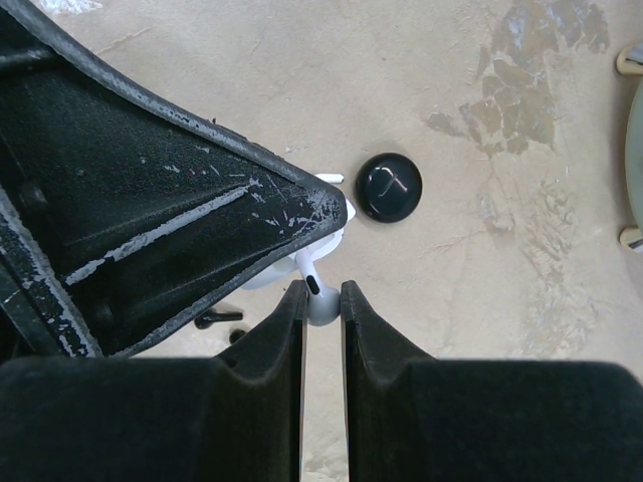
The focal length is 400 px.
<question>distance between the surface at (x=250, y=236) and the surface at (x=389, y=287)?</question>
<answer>The surface at (x=250, y=236) and the surface at (x=389, y=287) sit about 21.4 cm from each other.</answer>
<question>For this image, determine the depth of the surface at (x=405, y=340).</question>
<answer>Looking through the camera, the surface at (x=405, y=340) is about 8.9 cm away.</answer>
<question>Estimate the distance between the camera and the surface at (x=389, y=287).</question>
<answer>The image puts the surface at (x=389, y=287) at a depth of 30.9 cm.</answer>
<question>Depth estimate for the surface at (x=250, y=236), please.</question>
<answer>The surface at (x=250, y=236) sits 10.9 cm from the camera.</answer>
